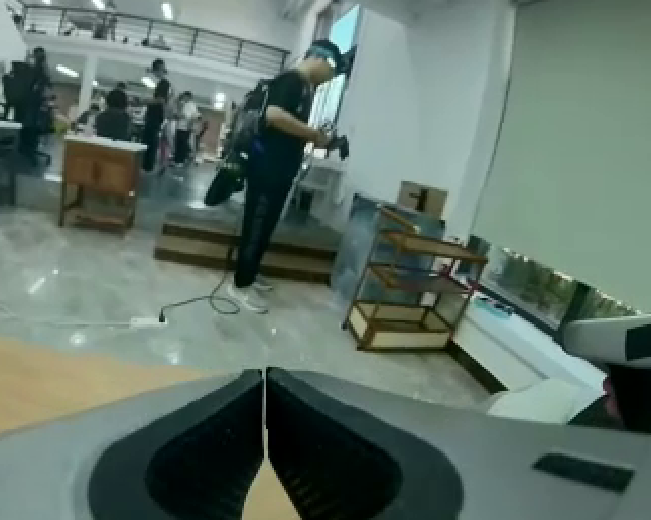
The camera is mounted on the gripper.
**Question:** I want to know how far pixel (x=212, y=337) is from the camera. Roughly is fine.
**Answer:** Approximately 1.43 m.

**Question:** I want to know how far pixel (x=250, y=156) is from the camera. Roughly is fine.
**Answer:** Approximately 1.59 m.

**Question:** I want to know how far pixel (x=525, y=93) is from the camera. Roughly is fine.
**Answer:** Approximately 1.81 m.

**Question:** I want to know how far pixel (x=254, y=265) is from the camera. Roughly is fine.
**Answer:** Approximately 1.85 m.

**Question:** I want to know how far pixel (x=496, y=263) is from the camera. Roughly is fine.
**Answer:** Approximately 2.43 m.

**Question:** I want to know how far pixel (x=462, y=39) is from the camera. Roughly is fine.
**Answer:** Approximately 2.01 m.

